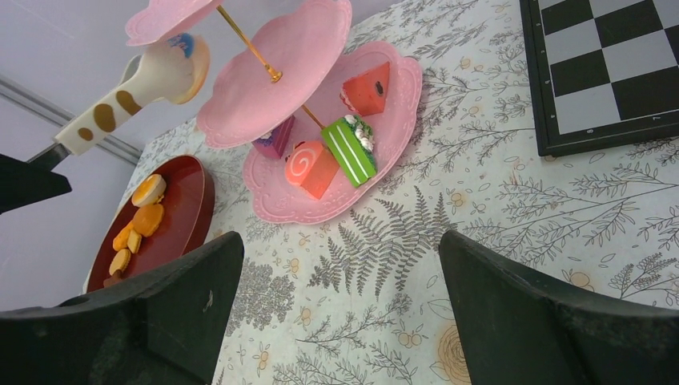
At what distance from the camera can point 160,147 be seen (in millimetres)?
782

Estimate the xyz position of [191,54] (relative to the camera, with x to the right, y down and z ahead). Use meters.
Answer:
(-0.133, -0.126, 0.304)

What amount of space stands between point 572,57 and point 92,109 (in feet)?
1.253

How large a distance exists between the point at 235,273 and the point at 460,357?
0.182 meters

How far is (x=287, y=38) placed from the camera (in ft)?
1.255

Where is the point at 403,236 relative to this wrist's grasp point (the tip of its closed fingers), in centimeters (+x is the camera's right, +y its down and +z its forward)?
(5.6, 1.7, 16.3)

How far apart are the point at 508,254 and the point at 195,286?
226 mm

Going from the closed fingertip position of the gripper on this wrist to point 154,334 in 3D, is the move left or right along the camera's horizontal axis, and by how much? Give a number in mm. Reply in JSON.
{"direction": "left", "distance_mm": 43}

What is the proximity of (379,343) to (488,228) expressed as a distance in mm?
127

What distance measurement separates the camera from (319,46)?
1.096 feet

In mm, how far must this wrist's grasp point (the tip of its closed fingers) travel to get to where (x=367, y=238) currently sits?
189

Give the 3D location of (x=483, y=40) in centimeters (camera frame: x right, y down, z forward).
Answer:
(15.0, -16.7, 36.8)

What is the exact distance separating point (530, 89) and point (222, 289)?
11.11 inches

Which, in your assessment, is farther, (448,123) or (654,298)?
(448,123)

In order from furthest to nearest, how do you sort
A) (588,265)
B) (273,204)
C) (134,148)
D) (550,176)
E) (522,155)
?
(134,148)
(273,204)
(522,155)
(550,176)
(588,265)

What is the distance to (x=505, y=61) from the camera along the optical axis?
338 mm

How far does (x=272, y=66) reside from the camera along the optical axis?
372mm

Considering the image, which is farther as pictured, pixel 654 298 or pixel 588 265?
pixel 588 265

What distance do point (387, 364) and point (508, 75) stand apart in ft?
0.922

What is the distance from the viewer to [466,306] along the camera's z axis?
0.119m

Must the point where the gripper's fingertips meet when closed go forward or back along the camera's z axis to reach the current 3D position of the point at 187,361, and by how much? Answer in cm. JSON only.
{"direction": "back", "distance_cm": 5.2}

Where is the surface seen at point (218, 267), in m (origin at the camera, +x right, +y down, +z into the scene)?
(-0.043, 0.025, 0.121)

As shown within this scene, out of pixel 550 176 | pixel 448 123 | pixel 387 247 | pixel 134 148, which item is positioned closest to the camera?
pixel 550 176

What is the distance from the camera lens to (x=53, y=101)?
724 millimetres

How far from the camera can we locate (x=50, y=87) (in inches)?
27.15

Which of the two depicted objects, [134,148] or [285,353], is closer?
[285,353]

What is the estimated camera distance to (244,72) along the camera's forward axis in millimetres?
402
